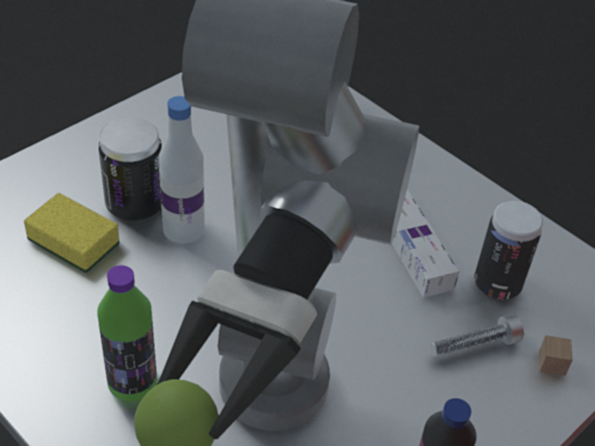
From where this photo was taken, how far away is the bottle at x=127, y=336 (m)? 1.09 m
Camera-to-box at x=423, y=251 range (m)? 1.33 m
Measure the straight-line distance from the jar at x=130, y=168 to point x=545, y=318. Measure in m. 0.61 m
Can you tell me which is farther away, point x=588, y=101 or the jar at x=130, y=168? point x=588, y=101
Between point x=128, y=327 and point x=463, y=290, which is further from where the shot was taken? point x=463, y=290
At what distance from the camera does point x=445, y=442 appear (m)? 1.03 m
Estimate how far from the lens point x=545, y=318 is. Measure in m. 1.31 m
